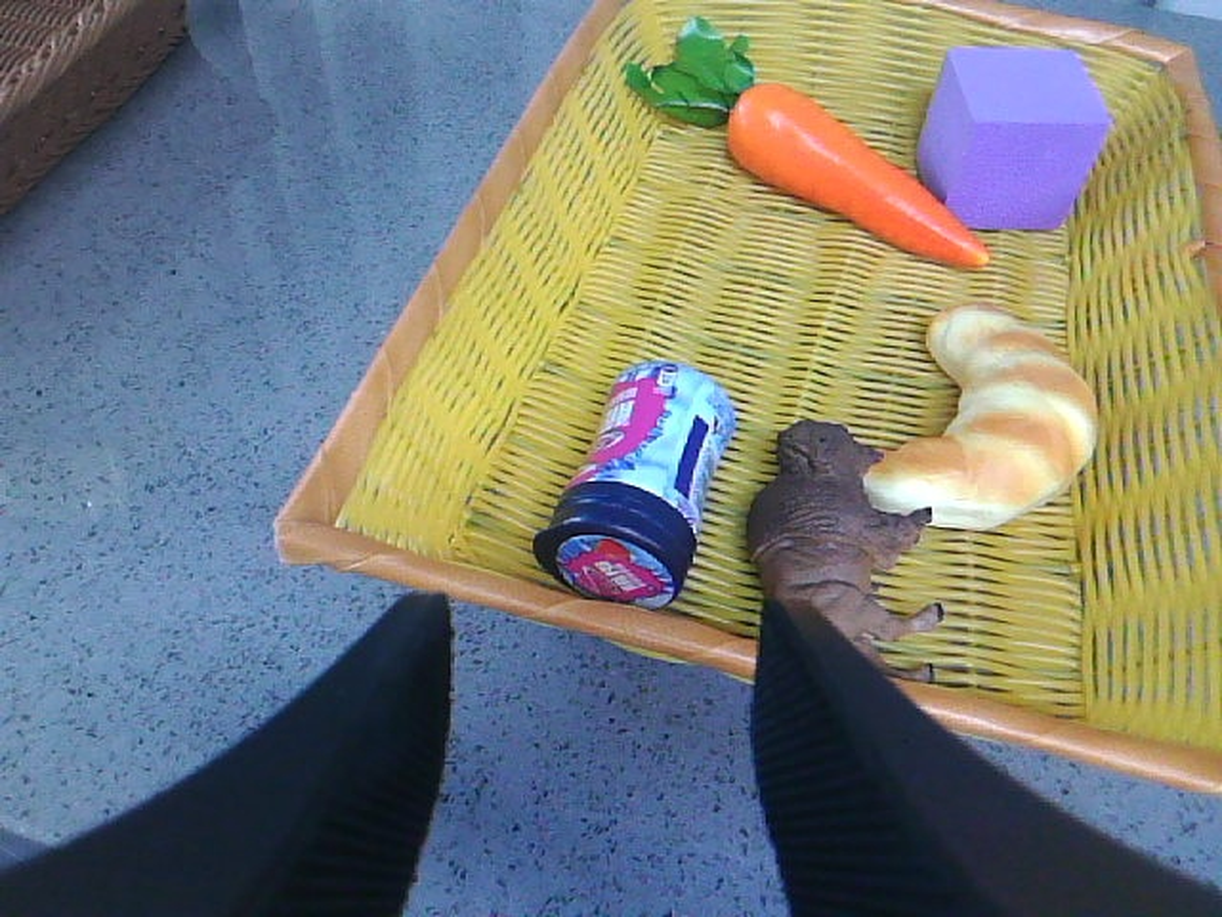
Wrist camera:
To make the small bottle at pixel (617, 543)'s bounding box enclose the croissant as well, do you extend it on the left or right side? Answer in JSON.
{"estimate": "right"}
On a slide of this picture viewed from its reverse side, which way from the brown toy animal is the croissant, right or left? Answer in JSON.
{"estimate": "left"}
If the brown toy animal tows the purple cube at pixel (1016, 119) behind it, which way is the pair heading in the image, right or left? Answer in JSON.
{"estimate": "left"}
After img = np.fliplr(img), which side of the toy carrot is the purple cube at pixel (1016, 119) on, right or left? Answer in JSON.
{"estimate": "left"}
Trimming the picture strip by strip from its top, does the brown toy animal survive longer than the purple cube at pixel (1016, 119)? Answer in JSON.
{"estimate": "yes"}
